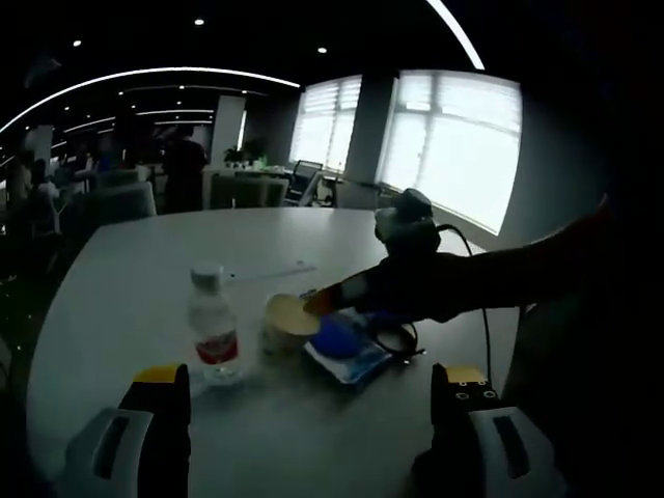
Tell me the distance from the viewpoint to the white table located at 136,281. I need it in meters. Roughly 0.417 meters from the viewpoint.
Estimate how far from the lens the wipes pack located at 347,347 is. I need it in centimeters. The depth is 36.1 centimeters.
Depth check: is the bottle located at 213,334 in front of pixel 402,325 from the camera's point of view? Yes
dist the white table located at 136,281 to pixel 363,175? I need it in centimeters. Close to 324.9 centimeters.
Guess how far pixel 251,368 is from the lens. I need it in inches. 12.1 inches or so.
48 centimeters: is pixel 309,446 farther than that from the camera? No
